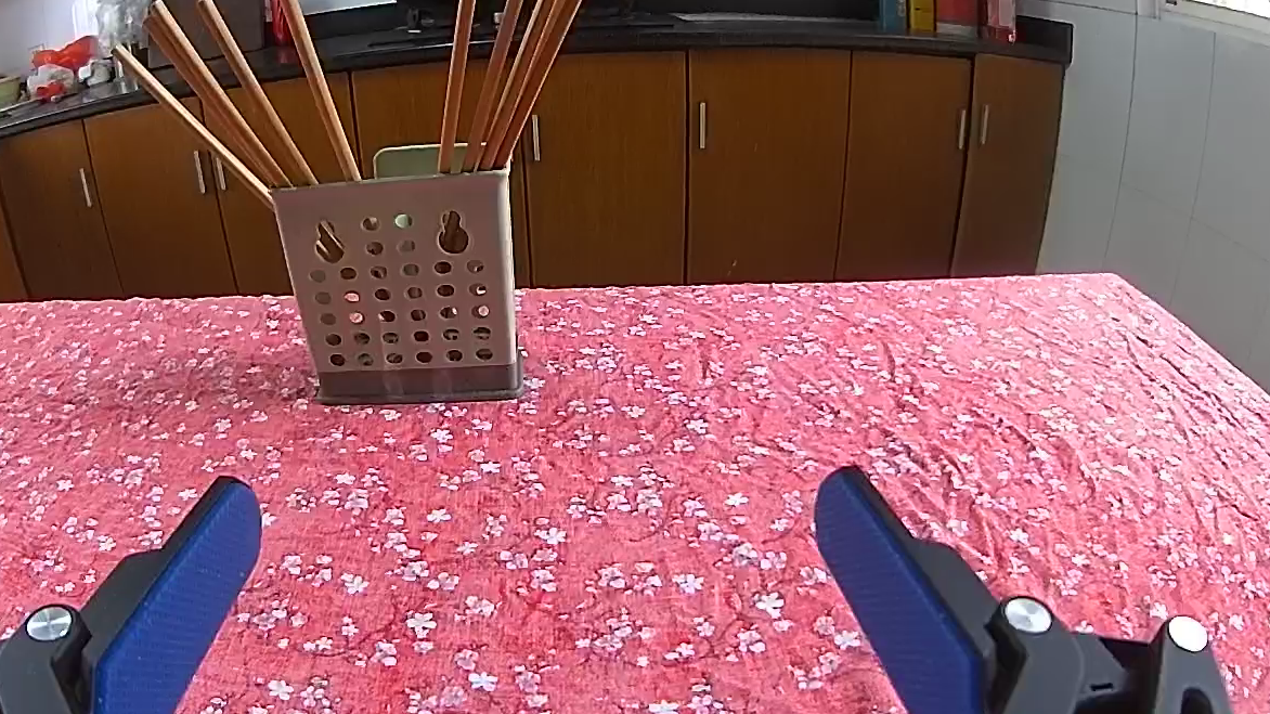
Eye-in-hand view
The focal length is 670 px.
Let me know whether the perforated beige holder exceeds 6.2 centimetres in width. Yes.
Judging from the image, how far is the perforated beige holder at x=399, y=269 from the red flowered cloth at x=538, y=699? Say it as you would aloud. Twenty-three centimetres.
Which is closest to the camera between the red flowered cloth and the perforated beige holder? The red flowered cloth.
